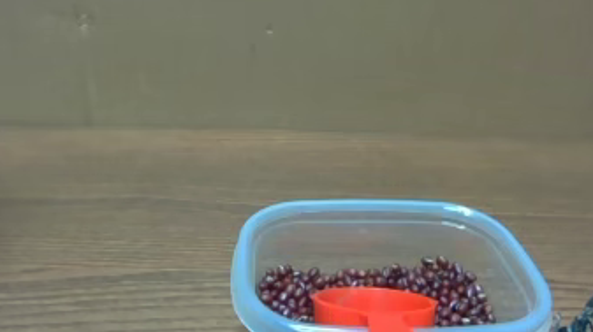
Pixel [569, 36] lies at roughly 0.594 meters from the camera.
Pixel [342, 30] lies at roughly 0.581 meters from the camera.
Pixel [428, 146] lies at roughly 0.613 meters from the camera.
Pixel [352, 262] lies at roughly 0.366 meters from the camera.
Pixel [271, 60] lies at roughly 0.592 meters from the camera.
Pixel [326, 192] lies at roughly 0.513 meters from the camera.
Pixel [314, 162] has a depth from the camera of 0.565 meters.
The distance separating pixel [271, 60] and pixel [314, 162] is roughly 0.118 meters.
